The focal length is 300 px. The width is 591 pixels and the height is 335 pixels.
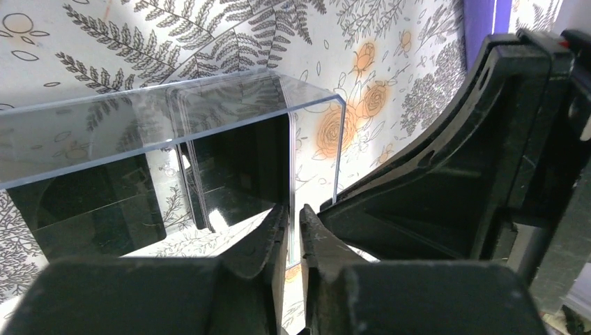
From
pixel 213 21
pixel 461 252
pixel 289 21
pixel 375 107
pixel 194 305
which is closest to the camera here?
pixel 194 305

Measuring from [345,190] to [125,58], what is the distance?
12.2cm

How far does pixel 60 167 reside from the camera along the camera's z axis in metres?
0.080

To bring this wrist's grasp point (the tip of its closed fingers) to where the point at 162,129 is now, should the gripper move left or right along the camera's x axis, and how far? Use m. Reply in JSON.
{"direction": "left", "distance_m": 0.043}

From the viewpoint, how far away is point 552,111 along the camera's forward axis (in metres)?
0.078

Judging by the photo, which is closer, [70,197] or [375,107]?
[70,197]

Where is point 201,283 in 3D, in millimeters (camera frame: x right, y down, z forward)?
(-12, 14, 36)

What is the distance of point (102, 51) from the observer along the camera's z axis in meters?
0.123

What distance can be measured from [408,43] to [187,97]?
184mm

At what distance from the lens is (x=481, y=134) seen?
0.093 meters

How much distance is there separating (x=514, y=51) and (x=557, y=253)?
2.43 inches

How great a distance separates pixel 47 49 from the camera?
0.113m

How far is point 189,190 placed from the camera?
0.558 feet

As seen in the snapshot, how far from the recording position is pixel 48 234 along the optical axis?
5.49 inches

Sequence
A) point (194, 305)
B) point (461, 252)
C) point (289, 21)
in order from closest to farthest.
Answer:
point (194, 305) < point (461, 252) < point (289, 21)

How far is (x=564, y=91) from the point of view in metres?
0.075

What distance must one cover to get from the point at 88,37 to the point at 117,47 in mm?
10

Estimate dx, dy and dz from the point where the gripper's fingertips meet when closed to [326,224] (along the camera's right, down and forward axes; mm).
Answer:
(18, 10, 9)

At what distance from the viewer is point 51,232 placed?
140 millimetres

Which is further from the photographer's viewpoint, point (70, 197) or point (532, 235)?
point (70, 197)

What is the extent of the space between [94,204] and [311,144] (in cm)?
13.9

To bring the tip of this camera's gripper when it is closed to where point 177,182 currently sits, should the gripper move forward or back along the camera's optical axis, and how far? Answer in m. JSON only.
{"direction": "forward", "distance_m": 0.020}

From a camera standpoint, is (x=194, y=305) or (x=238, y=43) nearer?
(x=194, y=305)

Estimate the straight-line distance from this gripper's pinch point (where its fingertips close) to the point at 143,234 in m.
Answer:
0.090

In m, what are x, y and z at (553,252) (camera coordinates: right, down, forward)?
(0.078, 0.025, 0.090)

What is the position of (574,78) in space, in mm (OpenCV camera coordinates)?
(70, -23, 75)

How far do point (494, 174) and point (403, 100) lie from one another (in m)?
0.186
